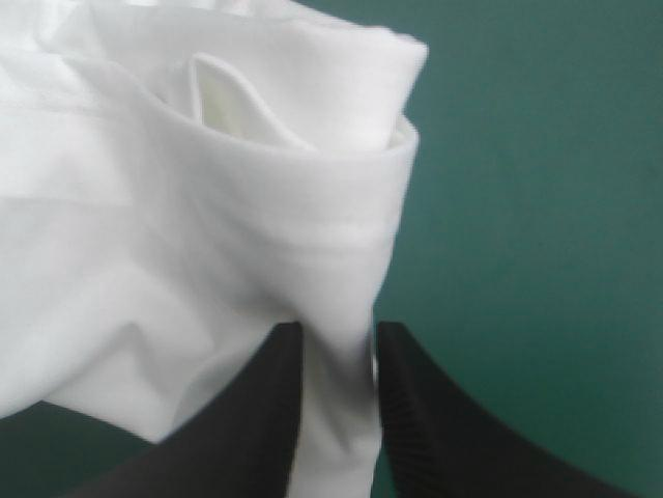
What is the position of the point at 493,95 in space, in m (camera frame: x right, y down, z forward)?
(0.080, -0.063, 0.252)

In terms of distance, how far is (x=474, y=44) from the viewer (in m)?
0.249

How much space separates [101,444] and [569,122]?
0.273 meters

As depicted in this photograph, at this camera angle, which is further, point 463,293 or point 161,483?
point 463,293

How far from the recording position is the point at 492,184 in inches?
10.08

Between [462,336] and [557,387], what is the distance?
0.059 metres

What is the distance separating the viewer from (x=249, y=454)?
69 mm

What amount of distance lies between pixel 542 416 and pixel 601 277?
0.079 metres

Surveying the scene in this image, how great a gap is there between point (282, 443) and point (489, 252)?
7.48 inches

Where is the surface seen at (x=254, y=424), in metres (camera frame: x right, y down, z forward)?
(-0.011, 0.030, 0.077)

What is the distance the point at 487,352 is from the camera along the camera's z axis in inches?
10.34

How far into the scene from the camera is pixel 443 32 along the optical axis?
247 millimetres

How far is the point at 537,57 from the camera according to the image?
0.254 m

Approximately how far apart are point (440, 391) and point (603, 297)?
22.0 cm

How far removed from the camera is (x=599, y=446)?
0.904ft

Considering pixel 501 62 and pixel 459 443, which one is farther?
pixel 501 62

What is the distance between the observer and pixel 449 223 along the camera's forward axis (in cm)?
25.5

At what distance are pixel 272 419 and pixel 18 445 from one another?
0.211 meters

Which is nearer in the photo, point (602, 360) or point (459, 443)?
point (459, 443)

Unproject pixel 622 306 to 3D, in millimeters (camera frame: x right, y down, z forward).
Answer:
(153, 43, 271)

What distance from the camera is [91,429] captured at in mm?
236
